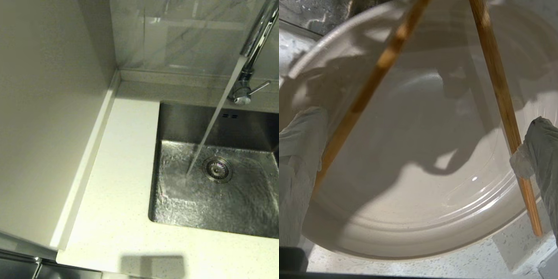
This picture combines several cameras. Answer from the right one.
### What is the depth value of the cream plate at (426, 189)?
The range from the camera to the cream plate at (426, 189) is 217 mm.

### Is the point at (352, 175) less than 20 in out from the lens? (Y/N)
Y

